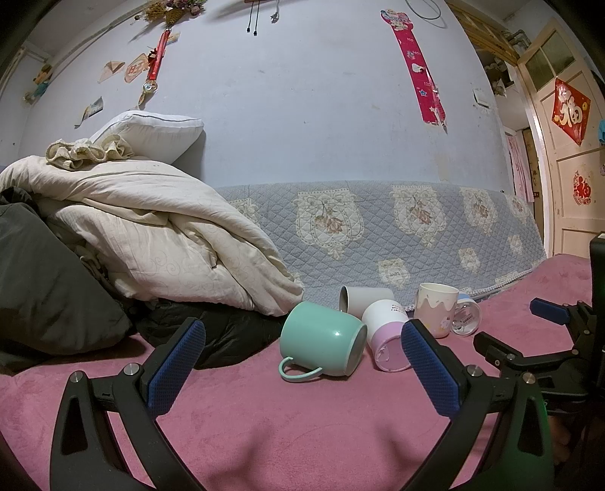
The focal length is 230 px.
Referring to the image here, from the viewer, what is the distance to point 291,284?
44.8 cm

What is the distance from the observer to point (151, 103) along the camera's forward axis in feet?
2.231

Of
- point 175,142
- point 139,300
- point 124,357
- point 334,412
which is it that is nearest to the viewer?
point 334,412

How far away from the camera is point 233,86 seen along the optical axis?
0.688 meters

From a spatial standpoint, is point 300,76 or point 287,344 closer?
point 287,344

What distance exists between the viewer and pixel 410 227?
2.088 ft

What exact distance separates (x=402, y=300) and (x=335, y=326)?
37.3 centimetres

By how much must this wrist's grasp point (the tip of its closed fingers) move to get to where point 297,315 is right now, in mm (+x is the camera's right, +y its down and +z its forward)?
(-3, 45, 155)

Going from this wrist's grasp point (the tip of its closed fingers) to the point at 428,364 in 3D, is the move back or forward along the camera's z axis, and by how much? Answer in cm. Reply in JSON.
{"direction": "back", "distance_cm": 5.3}

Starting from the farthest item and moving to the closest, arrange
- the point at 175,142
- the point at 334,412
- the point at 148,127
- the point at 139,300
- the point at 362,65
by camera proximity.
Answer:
the point at 362,65 > the point at 175,142 > the point at 148,127 > the point at 139,300 > the point at 334,412

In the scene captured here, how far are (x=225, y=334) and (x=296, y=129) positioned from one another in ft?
2.218

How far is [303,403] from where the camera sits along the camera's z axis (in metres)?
0.215

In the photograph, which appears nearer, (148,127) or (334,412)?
(334,412)

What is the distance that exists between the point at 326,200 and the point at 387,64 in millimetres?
703

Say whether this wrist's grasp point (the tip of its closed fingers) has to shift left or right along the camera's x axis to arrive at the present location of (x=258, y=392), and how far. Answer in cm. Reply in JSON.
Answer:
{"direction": "left", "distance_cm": 4.9}

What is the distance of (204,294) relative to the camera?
0.988 feet

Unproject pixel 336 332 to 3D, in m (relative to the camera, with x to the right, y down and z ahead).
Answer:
(0.042, 0.094, 0.259)

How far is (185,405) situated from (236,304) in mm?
180

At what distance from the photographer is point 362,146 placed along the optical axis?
722 millimetres

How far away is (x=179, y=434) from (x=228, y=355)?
162mm

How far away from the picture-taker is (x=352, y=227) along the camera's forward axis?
64.0cm

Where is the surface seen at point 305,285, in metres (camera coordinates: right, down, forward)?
(0.013, 0.087, 0.602)

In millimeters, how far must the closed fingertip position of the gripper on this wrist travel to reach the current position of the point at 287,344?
164

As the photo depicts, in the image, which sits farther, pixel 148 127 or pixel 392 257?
pixel 392 257

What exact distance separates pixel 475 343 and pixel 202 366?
0.337m

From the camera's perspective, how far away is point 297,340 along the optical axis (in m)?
0.269

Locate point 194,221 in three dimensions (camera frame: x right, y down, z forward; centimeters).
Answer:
(-17.4, -5.1, 35.2)
